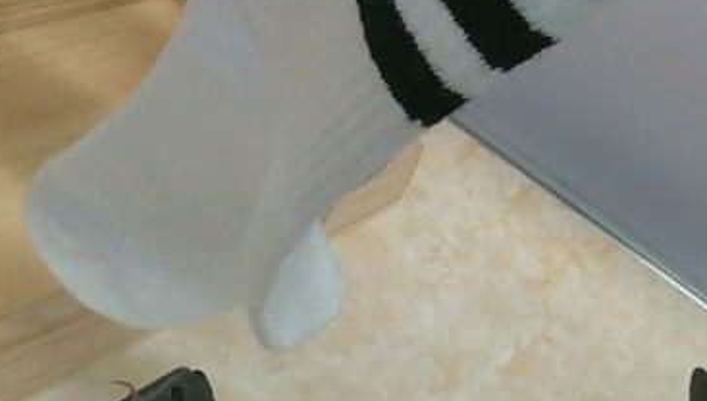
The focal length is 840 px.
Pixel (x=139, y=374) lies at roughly 16.6 inches from the camera.
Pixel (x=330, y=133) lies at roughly 6.2 inches from the camera.
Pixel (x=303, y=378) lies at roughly 17.6 inches from the camera.
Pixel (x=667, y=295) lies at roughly 22.7 inches from the camera.
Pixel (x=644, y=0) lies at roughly 23.1 inches from the camera.
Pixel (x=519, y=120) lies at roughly 26.8 inches from the camera.
